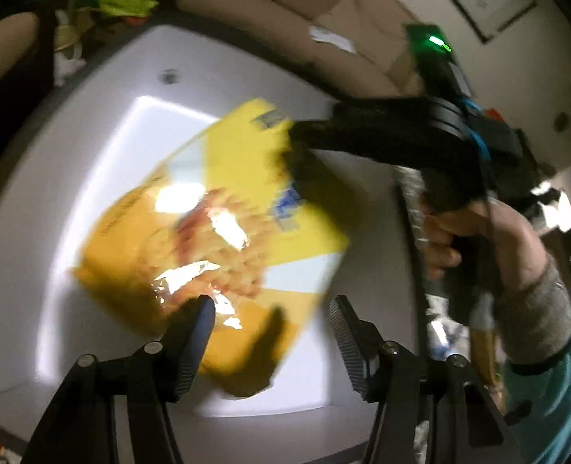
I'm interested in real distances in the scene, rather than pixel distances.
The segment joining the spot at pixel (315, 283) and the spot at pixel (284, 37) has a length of 37.7 in.
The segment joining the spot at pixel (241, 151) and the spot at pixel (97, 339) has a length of 7.6 in.
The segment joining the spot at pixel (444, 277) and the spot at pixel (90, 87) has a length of 10.8 in.
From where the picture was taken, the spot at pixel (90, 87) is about 4.0 in away.
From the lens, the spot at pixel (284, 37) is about 28.5 in away.
